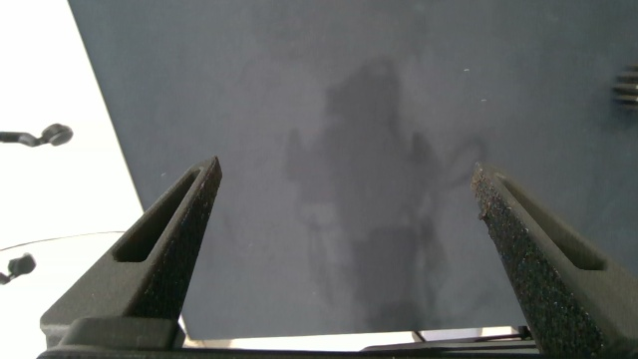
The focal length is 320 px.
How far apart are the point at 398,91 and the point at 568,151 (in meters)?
0.148

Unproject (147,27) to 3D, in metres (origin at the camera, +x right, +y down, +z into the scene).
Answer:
(-0.148, -0.131, 0.276)

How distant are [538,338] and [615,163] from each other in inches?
10.18

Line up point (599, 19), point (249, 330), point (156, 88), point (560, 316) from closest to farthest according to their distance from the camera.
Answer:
point (560, 316) < point (599, 19) < point (156, 88) < point (249, 330)

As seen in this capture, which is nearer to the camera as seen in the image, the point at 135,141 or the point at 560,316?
the point at 560,316

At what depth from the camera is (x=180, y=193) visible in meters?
0.102

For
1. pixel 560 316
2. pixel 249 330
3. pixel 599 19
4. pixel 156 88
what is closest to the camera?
pixel 560 316

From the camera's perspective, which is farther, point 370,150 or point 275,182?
point 275,182

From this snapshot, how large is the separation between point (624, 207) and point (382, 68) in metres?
0.235

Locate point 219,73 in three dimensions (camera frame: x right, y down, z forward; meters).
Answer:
(-0.086, -0.092, 0.280)

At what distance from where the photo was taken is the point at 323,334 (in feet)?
1.154

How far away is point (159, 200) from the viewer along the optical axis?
0.314 feet

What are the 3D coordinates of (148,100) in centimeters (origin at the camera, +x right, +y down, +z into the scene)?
(-15.7, -7.3, 29.6)

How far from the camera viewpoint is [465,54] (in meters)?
0.250

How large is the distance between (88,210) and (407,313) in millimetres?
1259

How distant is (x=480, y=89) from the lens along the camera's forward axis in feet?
0.842

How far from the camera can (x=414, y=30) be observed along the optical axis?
0.250 metres

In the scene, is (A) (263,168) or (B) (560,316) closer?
(B) (560,316)

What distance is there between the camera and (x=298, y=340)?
360mm

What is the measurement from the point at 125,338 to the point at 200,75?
0.263 metres

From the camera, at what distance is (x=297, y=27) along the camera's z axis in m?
0.261

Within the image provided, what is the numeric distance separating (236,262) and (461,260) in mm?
223

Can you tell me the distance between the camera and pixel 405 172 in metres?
0.285
